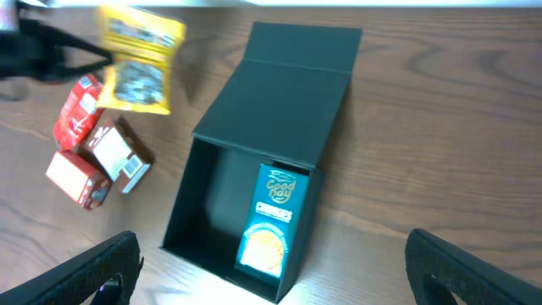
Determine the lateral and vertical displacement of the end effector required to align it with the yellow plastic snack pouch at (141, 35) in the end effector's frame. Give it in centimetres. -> The alignment correction needed for the yellow plastic snack pouch at (141, 35) in gripper coordinates is 19.4 cm to the left and 5.9 cm up.
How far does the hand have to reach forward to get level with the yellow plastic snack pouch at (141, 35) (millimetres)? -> The approach depth from the fingertips to the yellow plastic snack pouch at (141, 35) is about 375 mm.
